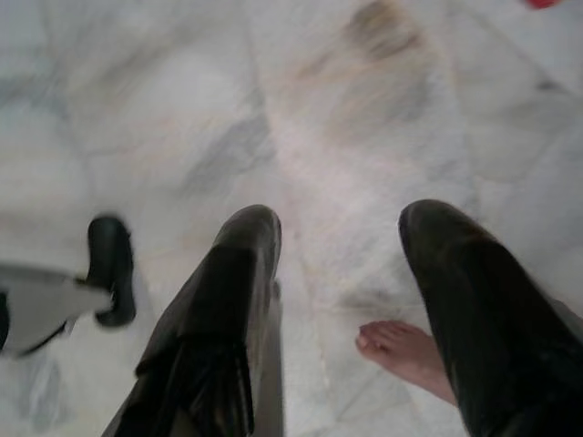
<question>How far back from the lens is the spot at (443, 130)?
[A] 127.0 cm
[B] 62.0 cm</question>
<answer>B</answer>
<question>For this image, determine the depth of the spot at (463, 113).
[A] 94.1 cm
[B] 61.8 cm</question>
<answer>B</answer>
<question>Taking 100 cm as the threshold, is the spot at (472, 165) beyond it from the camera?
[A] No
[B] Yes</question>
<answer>A</answer>
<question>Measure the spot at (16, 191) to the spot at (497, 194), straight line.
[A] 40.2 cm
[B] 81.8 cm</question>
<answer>B</answer>
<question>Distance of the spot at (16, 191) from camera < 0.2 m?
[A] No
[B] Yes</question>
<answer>A</answer>
